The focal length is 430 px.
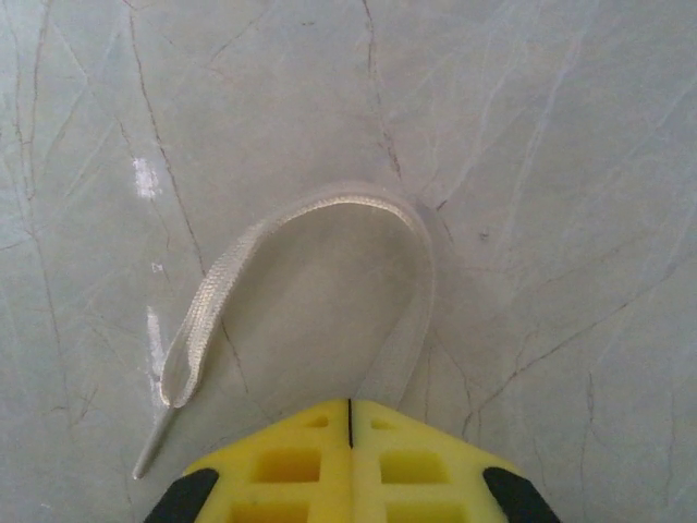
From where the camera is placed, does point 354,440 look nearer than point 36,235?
Yes

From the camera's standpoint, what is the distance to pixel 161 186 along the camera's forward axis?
0.316 feet

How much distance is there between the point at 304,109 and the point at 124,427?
84 millimetres

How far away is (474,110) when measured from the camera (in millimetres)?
90

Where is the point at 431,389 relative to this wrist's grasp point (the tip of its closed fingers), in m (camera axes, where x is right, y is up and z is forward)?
(0.018, 0.007, 0.001)

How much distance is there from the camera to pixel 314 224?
94 mm

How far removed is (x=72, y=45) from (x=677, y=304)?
0.144 metres

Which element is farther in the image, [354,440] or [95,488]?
[95,488]

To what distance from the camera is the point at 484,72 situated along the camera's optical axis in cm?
9.0

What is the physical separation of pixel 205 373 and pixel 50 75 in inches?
3.03

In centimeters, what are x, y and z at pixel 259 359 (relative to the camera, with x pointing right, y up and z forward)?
(-1.9, -2.2, 9.6)

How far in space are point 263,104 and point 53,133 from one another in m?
0.050

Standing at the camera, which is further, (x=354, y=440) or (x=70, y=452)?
(x=70, y=452)

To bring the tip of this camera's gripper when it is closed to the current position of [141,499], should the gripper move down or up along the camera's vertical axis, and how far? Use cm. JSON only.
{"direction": "down", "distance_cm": 2.1}

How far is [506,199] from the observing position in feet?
0.297

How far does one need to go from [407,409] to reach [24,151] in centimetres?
10.6

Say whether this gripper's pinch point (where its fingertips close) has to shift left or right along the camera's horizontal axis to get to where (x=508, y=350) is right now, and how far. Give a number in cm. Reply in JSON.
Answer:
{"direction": "right", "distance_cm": 3.4}

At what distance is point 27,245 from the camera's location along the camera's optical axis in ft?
0.327

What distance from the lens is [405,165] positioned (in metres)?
0.092

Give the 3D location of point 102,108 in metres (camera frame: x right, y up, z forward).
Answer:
(-0.055, 0.035, 0.097)

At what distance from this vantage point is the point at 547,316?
3.58 inches

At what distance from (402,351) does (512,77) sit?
6.3 centimetres

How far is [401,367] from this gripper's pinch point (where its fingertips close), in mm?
17

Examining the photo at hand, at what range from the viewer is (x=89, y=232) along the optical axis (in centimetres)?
9.8

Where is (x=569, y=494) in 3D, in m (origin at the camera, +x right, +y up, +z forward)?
(0.049, -0.050, 0.092)
